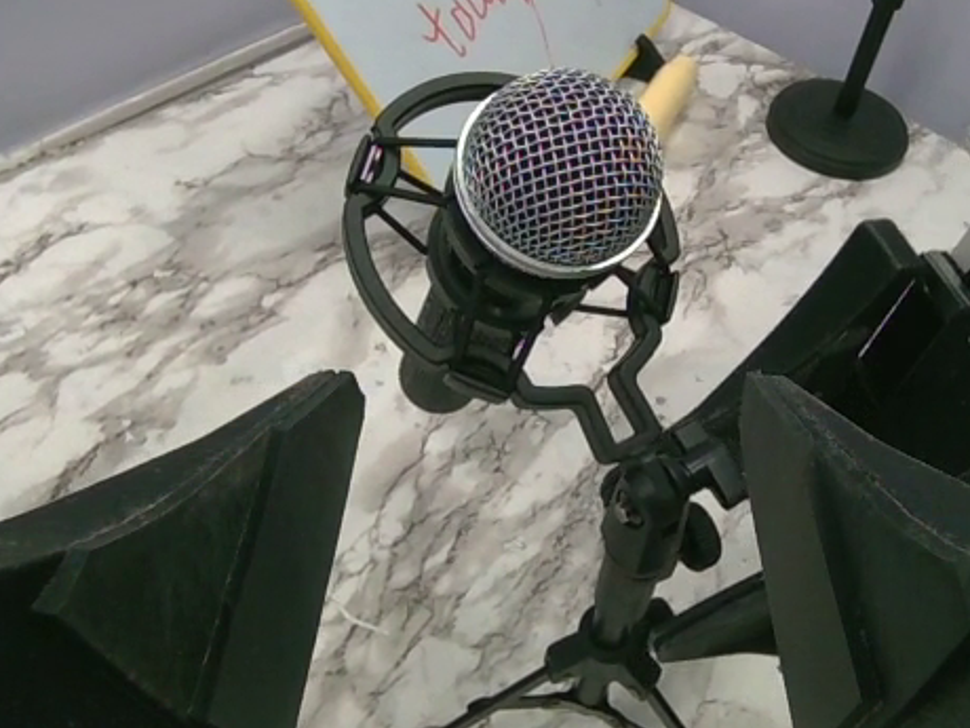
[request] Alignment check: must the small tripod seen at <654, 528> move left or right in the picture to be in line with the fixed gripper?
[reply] left
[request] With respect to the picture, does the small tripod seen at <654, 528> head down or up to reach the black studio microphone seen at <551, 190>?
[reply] up
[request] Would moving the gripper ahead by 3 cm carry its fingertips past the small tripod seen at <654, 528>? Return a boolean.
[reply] true
